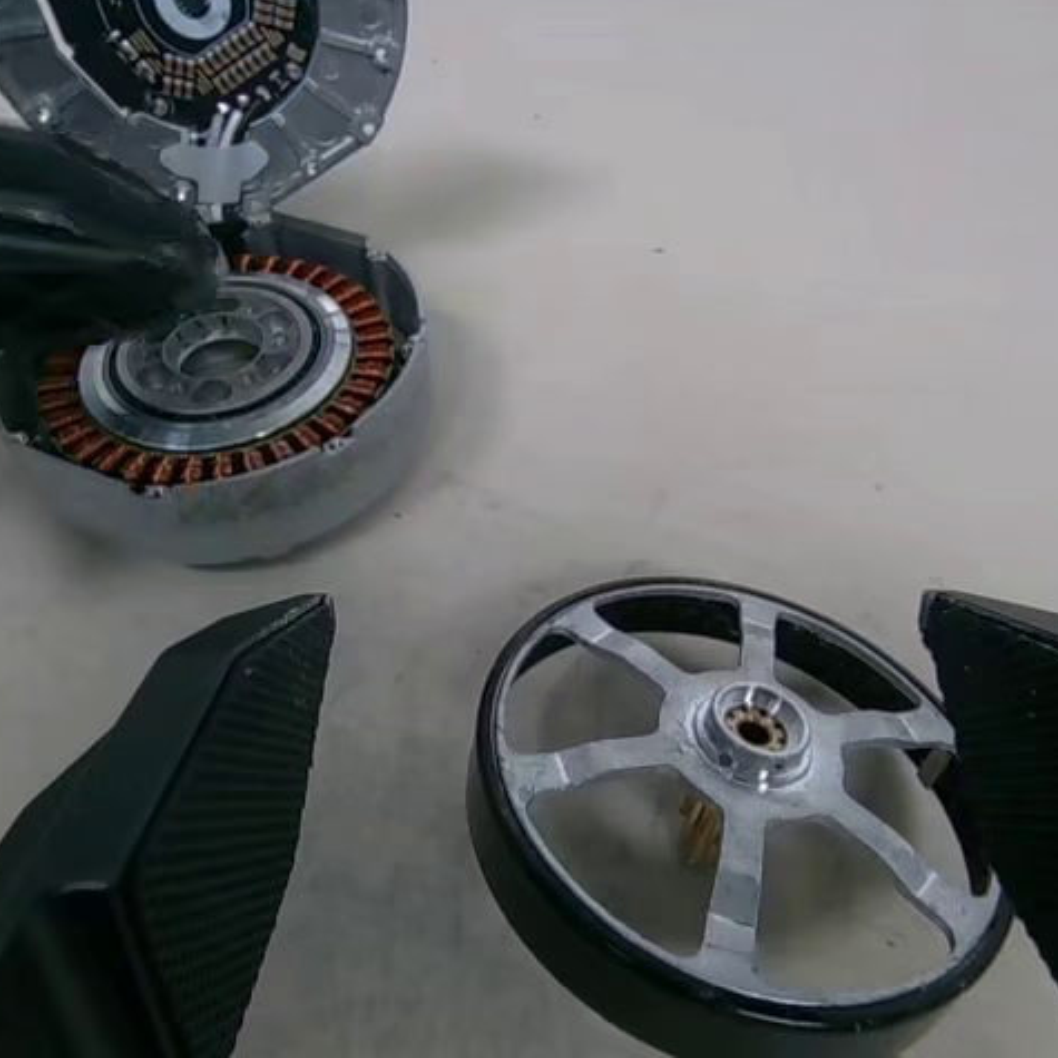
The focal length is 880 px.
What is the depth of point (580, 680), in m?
0.160
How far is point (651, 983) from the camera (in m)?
0.106
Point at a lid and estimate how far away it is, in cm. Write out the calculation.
Pixel: (228, 94)
Edges: (14, 104), (386, 104)
Apparent span = 386 - 14 = 372 px
Actual span: about 7.8 cm
Distance from the camera = focal length * actual span / apparent span = 880 * 7.8 / 372 = 18.5 cm
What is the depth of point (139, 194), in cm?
15.9
